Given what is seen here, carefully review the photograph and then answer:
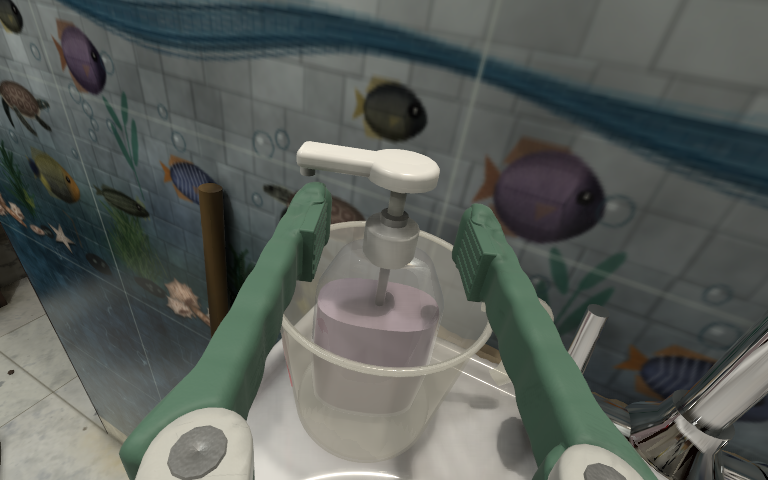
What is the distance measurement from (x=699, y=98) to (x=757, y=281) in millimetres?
105

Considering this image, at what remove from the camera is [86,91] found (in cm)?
37.5

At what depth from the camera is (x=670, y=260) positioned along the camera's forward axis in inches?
8.13

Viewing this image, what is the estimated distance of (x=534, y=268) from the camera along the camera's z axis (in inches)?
9.64

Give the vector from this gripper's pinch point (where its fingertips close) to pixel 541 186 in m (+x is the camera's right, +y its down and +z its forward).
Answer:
(0.091, -0.026, 0.043)

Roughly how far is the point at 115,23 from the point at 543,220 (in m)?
0.39

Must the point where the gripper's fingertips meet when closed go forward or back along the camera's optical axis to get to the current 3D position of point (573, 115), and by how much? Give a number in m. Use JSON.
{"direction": "forward", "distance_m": 0.019}

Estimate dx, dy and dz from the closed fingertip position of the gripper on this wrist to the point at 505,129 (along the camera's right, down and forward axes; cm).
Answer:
(6.8, -5.9, 3.8)

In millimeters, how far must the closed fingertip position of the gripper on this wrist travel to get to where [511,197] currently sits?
96

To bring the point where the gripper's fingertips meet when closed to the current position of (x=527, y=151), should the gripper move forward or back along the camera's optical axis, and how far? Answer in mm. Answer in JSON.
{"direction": "forward", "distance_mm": 38}

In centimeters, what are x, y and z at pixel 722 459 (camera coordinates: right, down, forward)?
(16.7, 10.8, 17.7)

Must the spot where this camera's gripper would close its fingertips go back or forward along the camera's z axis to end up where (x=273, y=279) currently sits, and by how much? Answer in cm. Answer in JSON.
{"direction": "back", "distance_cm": 6.5}

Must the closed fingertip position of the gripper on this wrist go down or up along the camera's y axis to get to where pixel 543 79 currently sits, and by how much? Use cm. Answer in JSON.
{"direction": "up", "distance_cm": 8.0}

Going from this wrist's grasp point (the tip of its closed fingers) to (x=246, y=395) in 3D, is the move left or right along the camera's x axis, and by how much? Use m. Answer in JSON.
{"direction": "left", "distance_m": 0.039}

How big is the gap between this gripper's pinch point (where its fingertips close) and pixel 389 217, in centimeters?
0.5

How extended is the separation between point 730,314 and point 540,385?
0.19 m

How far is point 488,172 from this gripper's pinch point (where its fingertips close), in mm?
89

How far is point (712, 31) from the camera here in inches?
6.27

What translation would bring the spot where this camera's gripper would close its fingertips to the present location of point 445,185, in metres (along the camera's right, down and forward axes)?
(0.037, -0.030, 0.070)

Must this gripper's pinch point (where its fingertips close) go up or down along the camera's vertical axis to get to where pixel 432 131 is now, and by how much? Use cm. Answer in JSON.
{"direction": "up", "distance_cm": 6.4}
